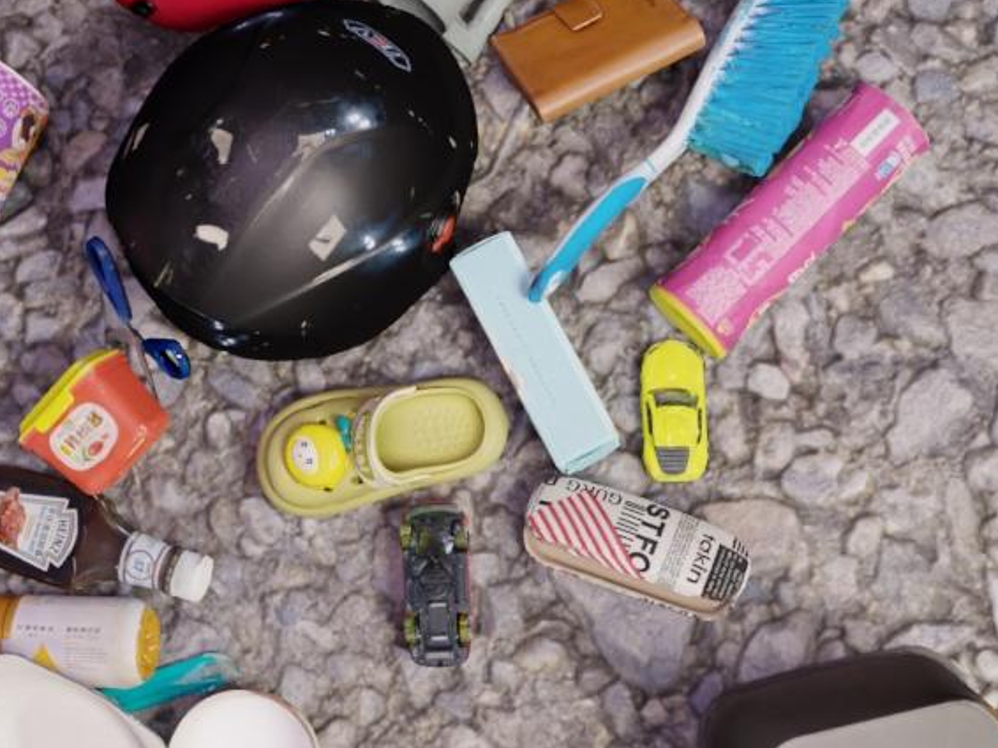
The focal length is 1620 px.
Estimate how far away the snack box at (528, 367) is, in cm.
117.3
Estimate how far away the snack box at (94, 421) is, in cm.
122.0
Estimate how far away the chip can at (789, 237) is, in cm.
115.5
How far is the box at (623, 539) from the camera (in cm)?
117.0
